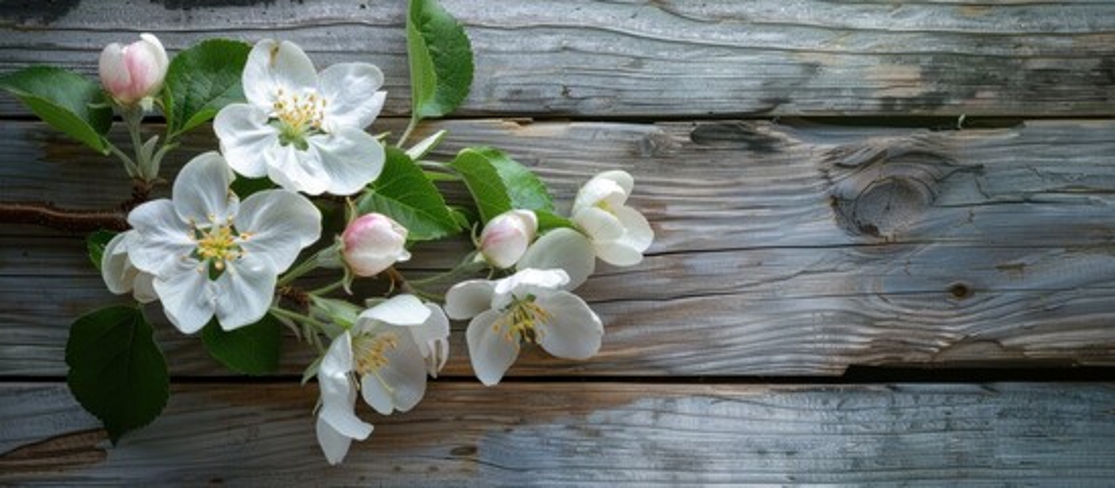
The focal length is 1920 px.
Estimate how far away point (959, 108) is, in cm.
51.0
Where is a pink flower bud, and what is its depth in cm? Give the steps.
Position in the image: (135, 70)
Endpoints: (104, 88), (163, 49)
Size in pixels = √((163 - 104)² + (88 - 49)²) = 71 px
Real size ≈ 1.7 cm
Distance = focal length × real size / size in pixels = 1920 × 1.7 / 71 = 46.0 cm
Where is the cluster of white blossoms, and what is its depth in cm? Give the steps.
Position in the image: (285, 222)
Endpoints: (102, 76), (602, 328)
Size in pixels = √((602 - 102)² + (328 - 76)²) = 560 px
Real size ≈ 13.3 cm
Distance = focal length × real size / size in pixels = 1920 × 13.3 / 560 = 45.6 cm
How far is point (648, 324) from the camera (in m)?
0.50
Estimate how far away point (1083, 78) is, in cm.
51.3
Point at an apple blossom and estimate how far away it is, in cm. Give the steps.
Position in the image: (218, 245)
Endpoints: (137, 267), (319, 216)
Size in pixels = √((319 - 137)² + (267 - 216)²) = 189 px
Real size ≈ 4.4 cm
Distance = focal length × real size / size in pixels = 1920 × 4.4 / 189 = 44.7 cm
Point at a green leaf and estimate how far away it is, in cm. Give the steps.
Position in the image: (116, 369)
Endpoints: (98, 310), (137, 428)
Size in pixels = √((137 - 98)² + (428 - 310)²) = 124 px
Real size ≈ 3.0 cm
Distance = focal length × real size / size in pixels = 1920 × 3.0 / 124 = 46.5 cm
